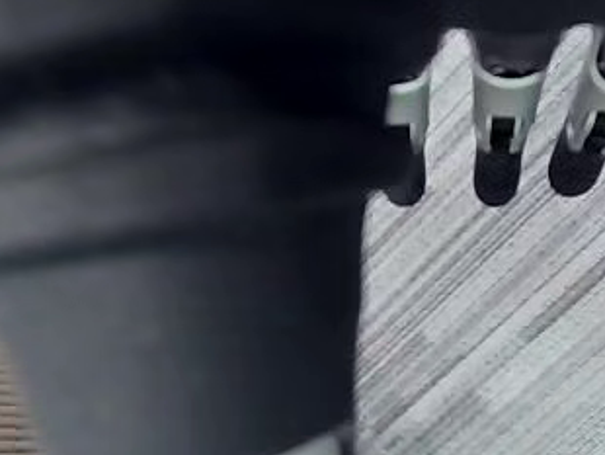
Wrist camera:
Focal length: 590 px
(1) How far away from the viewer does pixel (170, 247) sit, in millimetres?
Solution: 48 mm
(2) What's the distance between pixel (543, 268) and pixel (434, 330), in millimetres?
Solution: 142 mm
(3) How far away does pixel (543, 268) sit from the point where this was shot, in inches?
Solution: 24.0 in
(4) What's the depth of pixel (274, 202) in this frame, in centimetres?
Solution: 4.9 cm
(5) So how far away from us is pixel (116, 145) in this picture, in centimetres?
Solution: 4.9 cm
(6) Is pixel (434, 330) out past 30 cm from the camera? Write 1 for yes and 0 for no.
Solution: 1
